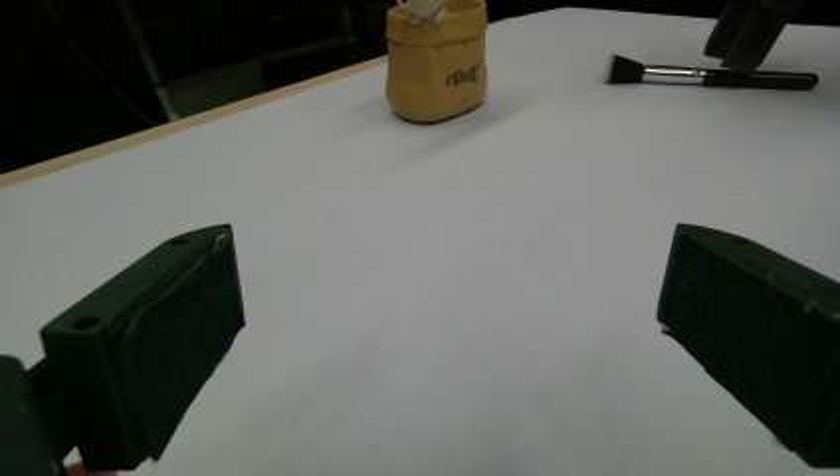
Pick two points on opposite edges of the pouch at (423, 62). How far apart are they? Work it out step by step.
True size ~ 7.4 cm
Edge pixels: (389, 62), (484, 62)
Apparent size = 484 - 389 = 95 px
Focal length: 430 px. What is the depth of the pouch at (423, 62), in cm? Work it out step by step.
Distance = focal length * true size / apparent size = 430 * 7.4 / 95 = 33.5 cm
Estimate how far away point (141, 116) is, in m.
1.604
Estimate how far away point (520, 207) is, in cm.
24.3
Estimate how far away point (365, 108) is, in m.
0.389
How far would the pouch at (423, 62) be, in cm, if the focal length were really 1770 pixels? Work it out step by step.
Distance = focal length * true size / apparent size = 1770 * 7.4 / 95 = 137.9 cm
